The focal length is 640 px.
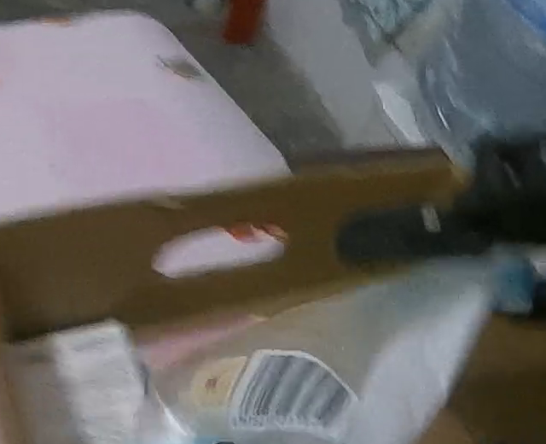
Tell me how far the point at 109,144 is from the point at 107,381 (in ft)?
0.71

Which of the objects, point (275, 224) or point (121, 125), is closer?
point (275, 224)

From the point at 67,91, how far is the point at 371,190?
0.28 meters

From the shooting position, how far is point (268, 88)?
1.49 metres

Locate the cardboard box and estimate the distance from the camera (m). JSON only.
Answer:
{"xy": [83, 255], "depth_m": 0.299}

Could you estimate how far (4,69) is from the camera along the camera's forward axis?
1.658ft

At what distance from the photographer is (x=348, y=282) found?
437 mm

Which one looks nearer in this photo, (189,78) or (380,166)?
(380,166)

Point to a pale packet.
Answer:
(406, 375)

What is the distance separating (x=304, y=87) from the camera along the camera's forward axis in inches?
60.56

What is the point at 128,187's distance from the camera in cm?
45.7

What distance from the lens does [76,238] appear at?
0.29 metres

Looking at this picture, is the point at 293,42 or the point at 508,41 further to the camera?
the point at 293,42

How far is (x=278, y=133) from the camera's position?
1.39 metres

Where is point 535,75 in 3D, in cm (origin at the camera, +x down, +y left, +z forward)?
(-17.6, -29.6, 67.8)

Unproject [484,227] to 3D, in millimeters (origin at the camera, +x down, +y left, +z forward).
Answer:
(1, -50, 144)

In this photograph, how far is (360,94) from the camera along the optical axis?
4.461 ft

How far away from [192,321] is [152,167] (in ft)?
0.48

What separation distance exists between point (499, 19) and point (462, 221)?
630mm
